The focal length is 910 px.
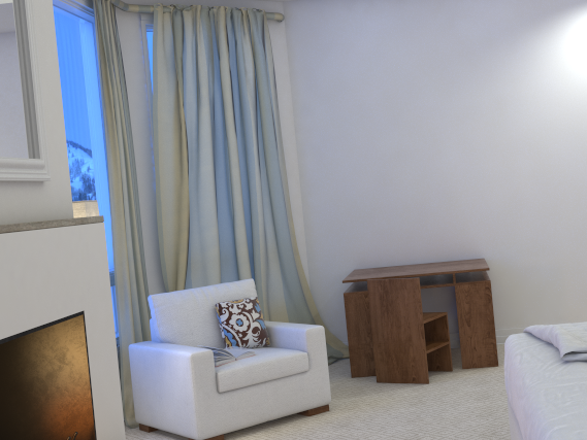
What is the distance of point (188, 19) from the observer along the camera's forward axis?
5.84 meters

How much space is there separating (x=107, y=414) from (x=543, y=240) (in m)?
3.49

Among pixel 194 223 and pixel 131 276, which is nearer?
pixel 131 276

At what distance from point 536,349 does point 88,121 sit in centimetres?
308

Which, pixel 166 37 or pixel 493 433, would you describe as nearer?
pixel 493 433

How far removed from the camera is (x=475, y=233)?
244 inches

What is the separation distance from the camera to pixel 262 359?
459 centimetres

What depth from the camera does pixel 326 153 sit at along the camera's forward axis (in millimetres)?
6346

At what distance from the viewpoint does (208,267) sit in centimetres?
584

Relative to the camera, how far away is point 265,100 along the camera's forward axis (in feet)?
20.0

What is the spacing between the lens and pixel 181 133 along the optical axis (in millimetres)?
5777

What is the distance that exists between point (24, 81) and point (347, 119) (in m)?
3.19

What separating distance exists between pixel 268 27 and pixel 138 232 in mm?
1805

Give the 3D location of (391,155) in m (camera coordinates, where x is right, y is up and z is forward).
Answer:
(0.68, 0.45, 6.27)

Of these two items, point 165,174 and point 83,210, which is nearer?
point 83,210

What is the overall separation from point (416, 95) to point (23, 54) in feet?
11.0

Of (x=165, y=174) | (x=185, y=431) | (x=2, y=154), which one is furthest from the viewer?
(x=165, y=174)

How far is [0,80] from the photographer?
3.26 metres

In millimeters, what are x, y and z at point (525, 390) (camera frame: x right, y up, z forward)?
(696, -512, 2703)

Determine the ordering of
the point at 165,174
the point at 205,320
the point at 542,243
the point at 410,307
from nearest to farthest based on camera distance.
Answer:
the point at 205,320 < the point at 410,307 < the point at 165,174 < the point at 542,243

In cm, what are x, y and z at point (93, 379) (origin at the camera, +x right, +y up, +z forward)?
(-76, -61, 359)

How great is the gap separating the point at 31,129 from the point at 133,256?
1.89 meters

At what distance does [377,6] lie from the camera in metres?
6.25
